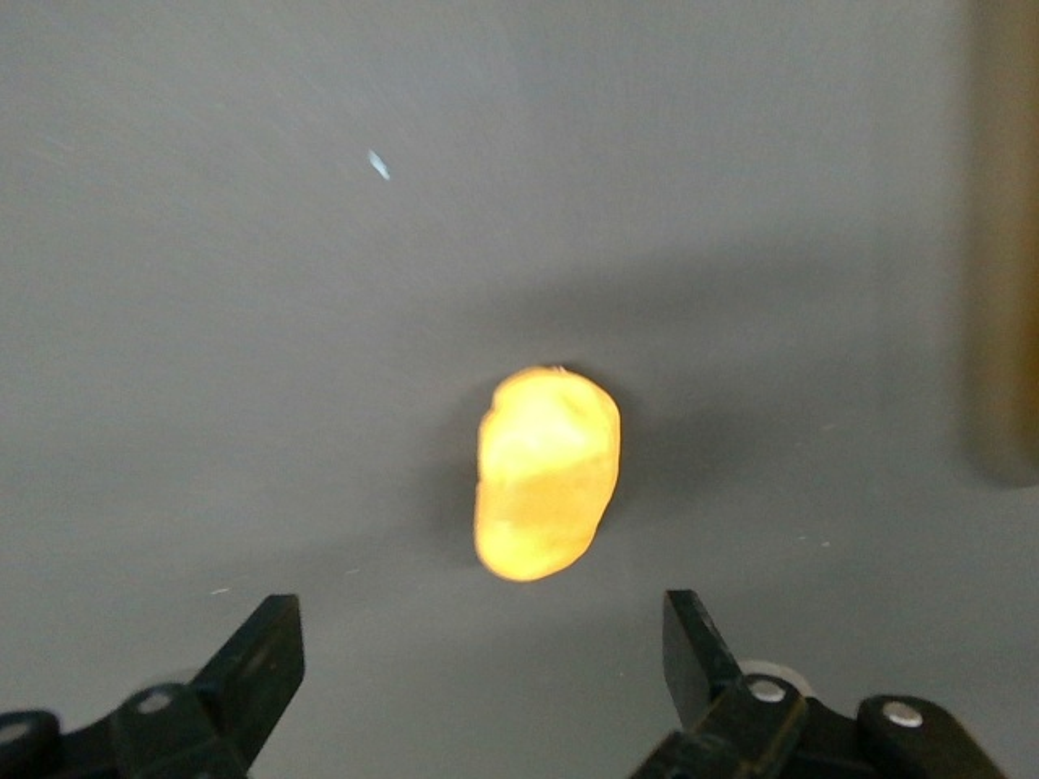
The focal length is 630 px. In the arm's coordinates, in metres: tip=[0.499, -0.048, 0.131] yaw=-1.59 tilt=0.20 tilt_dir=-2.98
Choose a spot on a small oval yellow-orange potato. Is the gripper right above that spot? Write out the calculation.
Small oval yellow-orange potato: at (549, 429)
Where the gripper would land: (489, 490)
Gap right in the image ≈ 0.025 m
Gap up in the image ≈ 0.023 m
Image right, in the arm's axes = (cos(yaw), sin(yaw)) = (cos(-1.59), sin(-1.59)) = (-0.019, -1.000)
Image up, in the arm's axes = (-sin(yaw), cos(yaw)) = (1.000, -0.019)
Move = gap right × image right + gap up × image up = 0.025 × (-0.019, -1.000) + 0.023 × (1.000, -0.019) = (0.023, -0.025) m
New position = tip + move = (0.499, -0.048) + (0.023, -0.025) = (0.522, -0.073) m
Length of the move = √(0.023² + (-0.025)²) = 0.034 m
Lined up (within 0.02 m)? 0.034 ≥ 0.02, so no
